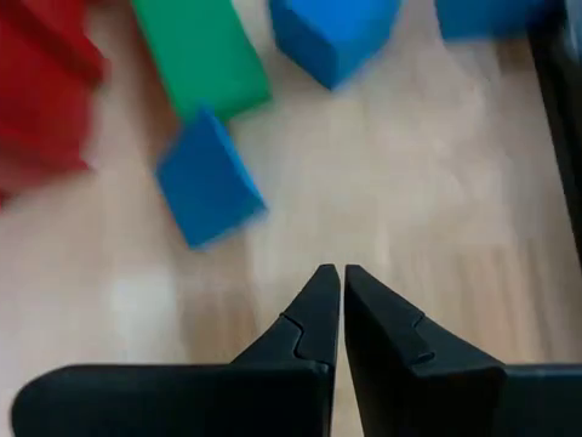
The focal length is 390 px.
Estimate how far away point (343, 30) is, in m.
0.107
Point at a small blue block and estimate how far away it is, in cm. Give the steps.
Location: (207, 187)
Edges: (180, 136), (229, 230)
Size in the image = √((229 − 180)² + (230 − 136)²) = 106 px
Actual size ≈ 3.2 cm
Distance = focal length × actual size / size in the image = 390 × 3.2 / 106 = 11.8 cm
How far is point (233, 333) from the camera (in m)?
0.126
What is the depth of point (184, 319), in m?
0.128
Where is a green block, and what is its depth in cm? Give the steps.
Location: (210, 68)
Edges: (158, 68), (244, 33)
Size in the image = √((244 − 158)² + (68 − 33)²) = 93 px
Actual size ≈ 2.9 cm
Distance = focal length × actual size / size in the image = 390 × 2.9 / 93 = 12.2 cm
